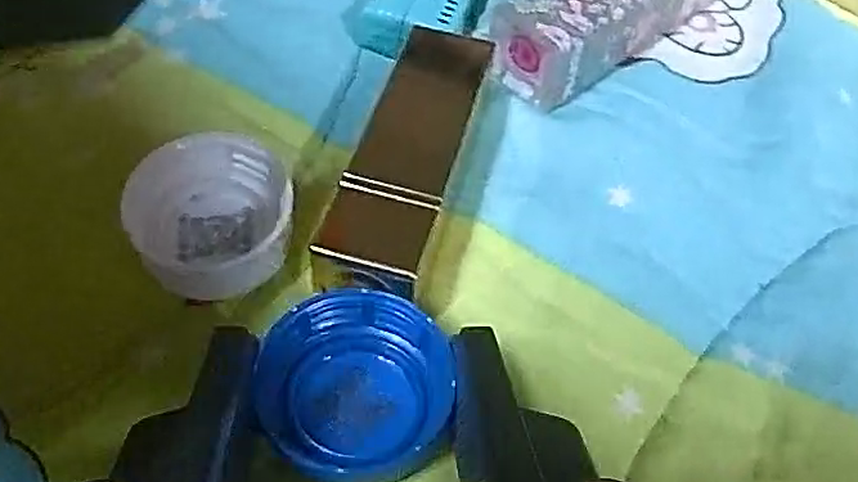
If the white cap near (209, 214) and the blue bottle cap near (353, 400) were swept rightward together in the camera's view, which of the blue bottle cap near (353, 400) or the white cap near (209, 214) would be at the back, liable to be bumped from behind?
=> the white cap
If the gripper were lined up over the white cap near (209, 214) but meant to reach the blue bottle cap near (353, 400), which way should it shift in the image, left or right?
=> right
